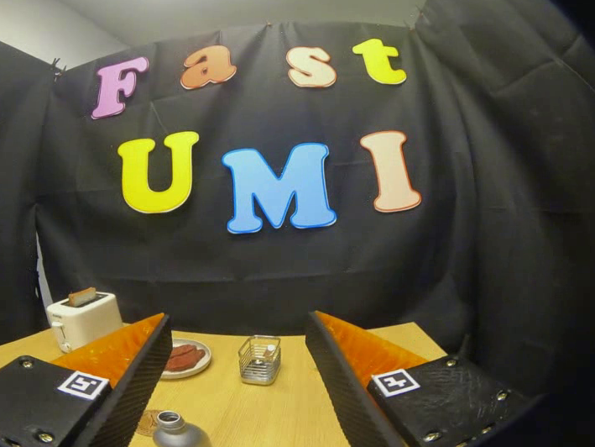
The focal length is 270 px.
Estimate the distance between the camera and the white toaster at (82,320).
(a) 47 centimeters
(b) 93 centimeters
(c) 66 centimeters
(d) 131 centimeters
a
What depth would a depth sensor at the camera report for the point at (333,132)?
(a) 269 centimeters
(b) 482 centimeters
(c) 84 centimeters
(d) 150 centimeters
c
The point at (263,415) — depth?
(a) 53 centimeters
(b) 35 centimeters
b
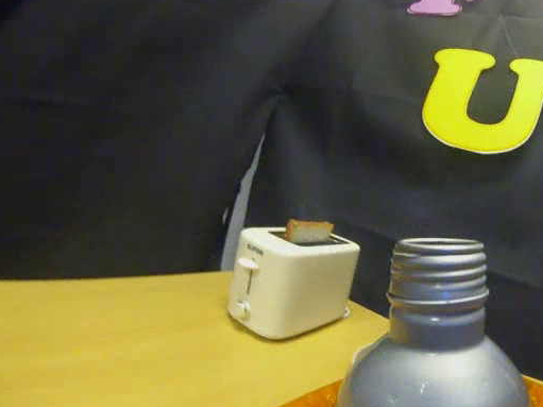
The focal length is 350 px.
Estimate the distance between the camera and the point at (495,318).
(a) 11 centimeters
(b) 53 centimeters
(c) 24 centimeters
b
What depth would a depth sensor at the camera report for the point at (540,108)?
(a) 108 centimeters
(b) 54 centimeters
(c) 38 centimeters
(d) 76 centimeters
b
The point at (365,322) — depth?
(a) 120 centimeters
(b) 13 centimeters
(c) 57 centimeters
(d) 27 centimeters
c
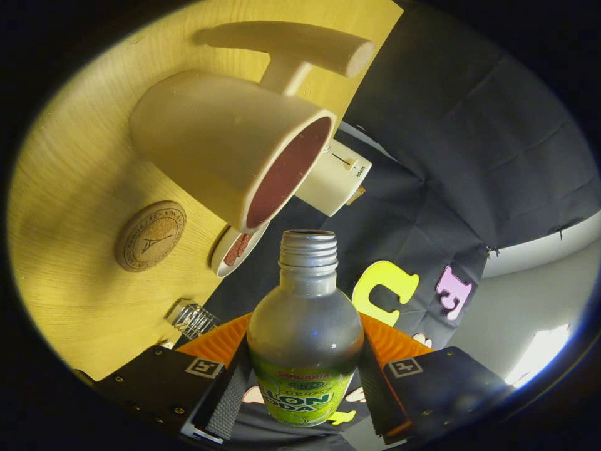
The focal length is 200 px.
Estimate the distance between the camera and the cream cup at (222,144).
(a) 3 centimeters
(b) 6 centimeters
(c) 4 centimeters
(d) 9 centimeters
b
What depth would a depth sensor at the camera report for the round cork coaster at (150,236)?
(a) 34 centimeters
(b) 16 centimeters
(c) 7 centimeters
b
The bottle at (303,338) — depth?
(a) 34 centimeters
(b) 16 centimeters
(c) 8 centimeters
c
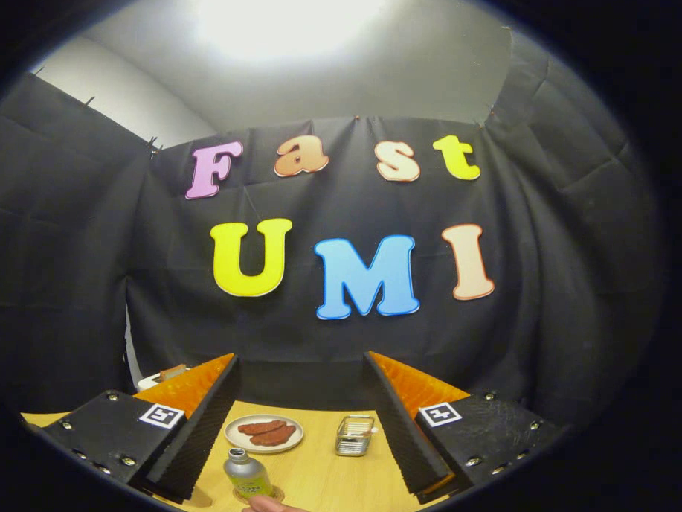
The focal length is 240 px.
Estimate the distance between the camera and the round pale plate at (264,434).
(a) 83 centimeters
(b) 38 centimeters
b
What depth would a depth sensor at the camera report for the point at (304,301)?
(a) 48 centimeters
(b) 75 centimeters
b
The point at (396,178) — depth?
(a) 142 centimeters
(b) 86 centimeters
b
